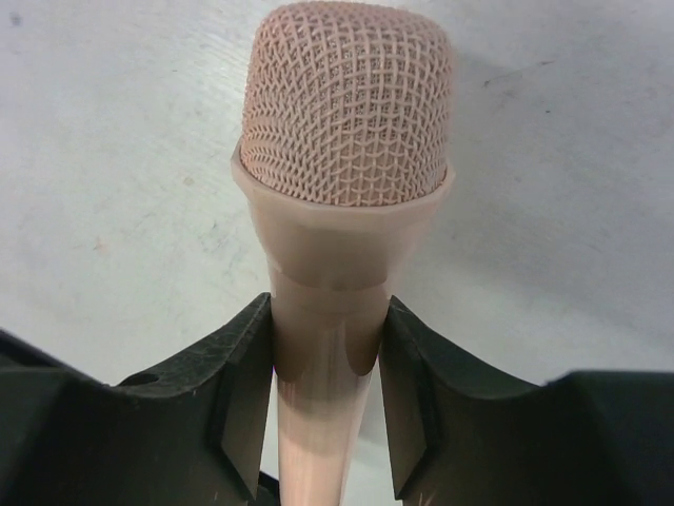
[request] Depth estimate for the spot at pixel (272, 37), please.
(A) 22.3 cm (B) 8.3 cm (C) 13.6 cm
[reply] B
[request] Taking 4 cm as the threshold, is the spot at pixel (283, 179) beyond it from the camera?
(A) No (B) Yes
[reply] B
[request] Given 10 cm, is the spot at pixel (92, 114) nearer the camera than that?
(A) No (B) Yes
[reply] A
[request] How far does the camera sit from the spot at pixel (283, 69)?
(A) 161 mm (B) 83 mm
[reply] B
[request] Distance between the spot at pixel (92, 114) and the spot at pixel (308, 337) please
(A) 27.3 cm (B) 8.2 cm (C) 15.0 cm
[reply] C
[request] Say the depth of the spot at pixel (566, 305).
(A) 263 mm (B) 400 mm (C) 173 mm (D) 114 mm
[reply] C
